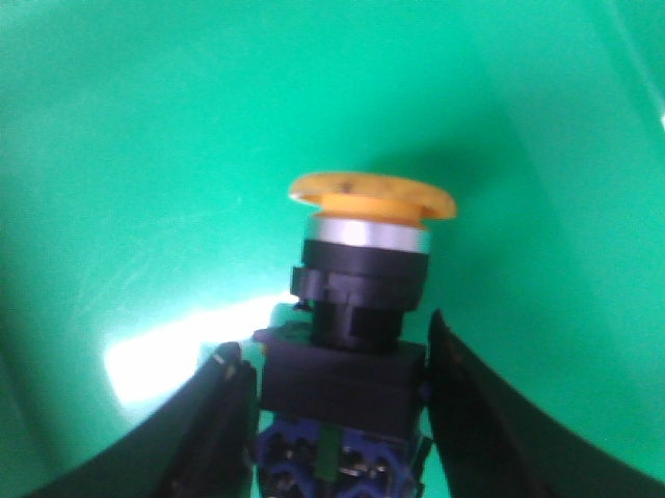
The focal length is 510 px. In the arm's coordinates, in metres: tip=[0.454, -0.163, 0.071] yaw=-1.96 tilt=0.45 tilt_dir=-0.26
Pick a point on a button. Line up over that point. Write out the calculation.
Button: pixel (376, 198)
Where the gripper would land: (342, 377)
Error right in the image ≈ 0.009 m
Error up in the image ≈ 0.039 m
Image right, in the arm's axes = (cos(yaw), sin(yaw)) = (cos(-1.96), sin(-1.96)) = (-0.379, -0.925)
Image up, in the arm's axes = (-sin(yaw), cos(yaw)) = (0.925, -0.379)
Move = error right × image right + error up × image up = 0.009 × (-0.379, -0.925) + 0.039 × (0.925, -0.379) = (0.033, -0.023) m
Goal = tip + move = (0.454, -0.163) + (0.033, -0.023) = (0.487, -0.186) m
Distance to move = √(0.033² + (-0.023)²) = 0.040 m
Lined up already (within 0.02 m)? 0.040 ≥ 0.02, so no
